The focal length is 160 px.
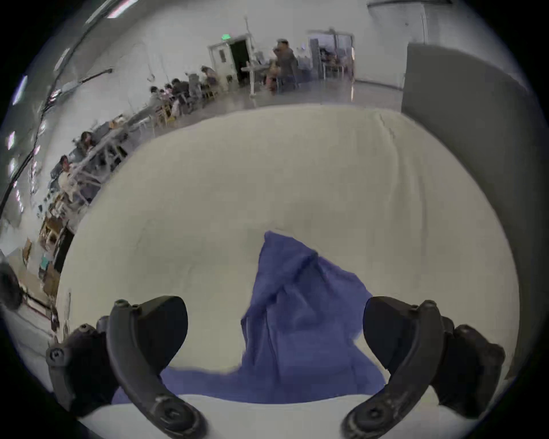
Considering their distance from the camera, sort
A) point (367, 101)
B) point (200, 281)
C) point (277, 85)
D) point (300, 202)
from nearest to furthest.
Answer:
point (200, 281) → point (300, 202) → point (367, 101) → point (277, 85)

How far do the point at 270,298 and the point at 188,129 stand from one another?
0.936m

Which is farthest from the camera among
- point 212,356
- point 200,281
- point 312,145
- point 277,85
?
point 277,85

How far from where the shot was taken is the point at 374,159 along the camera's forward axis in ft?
1.197

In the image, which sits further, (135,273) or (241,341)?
(135,273)

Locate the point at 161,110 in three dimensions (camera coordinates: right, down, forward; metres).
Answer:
(-3.021, -2.920, 2.978)

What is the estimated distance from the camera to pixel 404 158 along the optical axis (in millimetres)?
359

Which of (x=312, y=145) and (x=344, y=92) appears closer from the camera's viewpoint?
(x=312, y=145)

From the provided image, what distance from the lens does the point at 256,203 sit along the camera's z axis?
322 mm

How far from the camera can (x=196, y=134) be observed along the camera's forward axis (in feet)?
2.104

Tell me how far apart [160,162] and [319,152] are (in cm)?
60.1

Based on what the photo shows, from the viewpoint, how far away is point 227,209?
0.323m

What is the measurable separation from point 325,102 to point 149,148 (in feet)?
8.925

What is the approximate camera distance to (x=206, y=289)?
9.05 inches

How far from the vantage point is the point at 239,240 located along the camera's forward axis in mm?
276

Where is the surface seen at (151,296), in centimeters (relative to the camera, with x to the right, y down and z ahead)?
(-23.3, 14.6, 22.7)

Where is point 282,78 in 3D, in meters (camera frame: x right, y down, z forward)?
(0.181, -3.320, 2.865)

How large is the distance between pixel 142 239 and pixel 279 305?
1.148 ft

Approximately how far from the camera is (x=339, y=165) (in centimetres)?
36.3

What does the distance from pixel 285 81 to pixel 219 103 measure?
173.4 cm

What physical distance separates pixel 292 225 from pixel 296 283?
0.100m

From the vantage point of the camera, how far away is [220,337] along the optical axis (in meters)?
0.185

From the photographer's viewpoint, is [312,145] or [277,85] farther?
[277,85]
